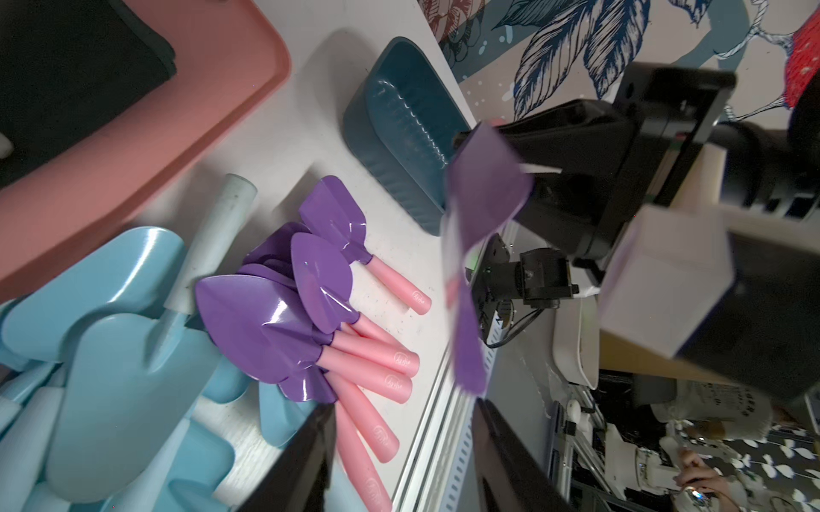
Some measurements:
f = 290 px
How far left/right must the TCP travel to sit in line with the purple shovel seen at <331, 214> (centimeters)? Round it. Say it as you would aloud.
Left: eight centimetres
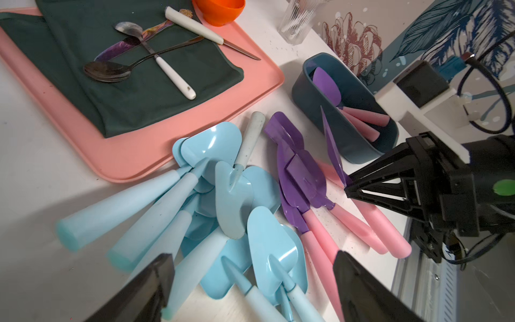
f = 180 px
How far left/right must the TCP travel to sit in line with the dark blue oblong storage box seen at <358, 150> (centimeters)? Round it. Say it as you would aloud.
Right: twenty centimetres
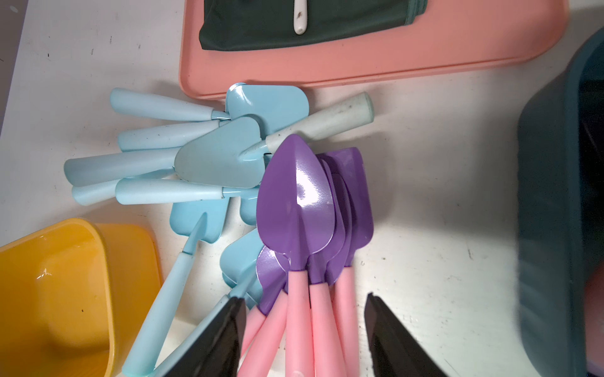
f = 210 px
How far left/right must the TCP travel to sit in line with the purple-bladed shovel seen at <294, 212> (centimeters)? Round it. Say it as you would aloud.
Left: one centimetre
